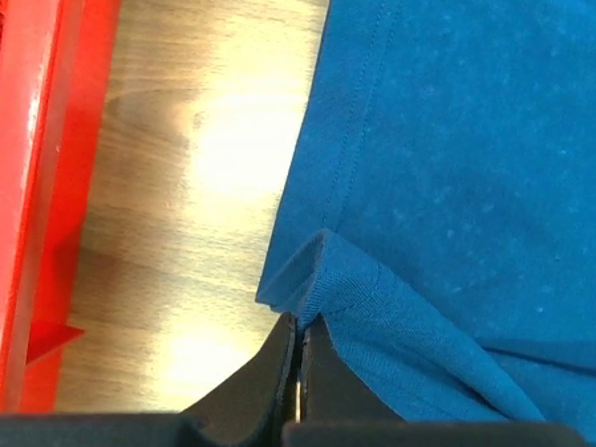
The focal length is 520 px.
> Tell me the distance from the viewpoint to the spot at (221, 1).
213 millimeters, roughly.
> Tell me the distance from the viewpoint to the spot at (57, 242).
195 millimeters, roughly.
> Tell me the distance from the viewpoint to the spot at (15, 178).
139 millimeters, roughly.
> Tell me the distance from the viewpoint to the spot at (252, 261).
217 millimeters, roughly.
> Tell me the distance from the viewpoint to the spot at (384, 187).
209 millimeters, roughly.
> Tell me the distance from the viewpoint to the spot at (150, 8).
214 millimeters, roughly.
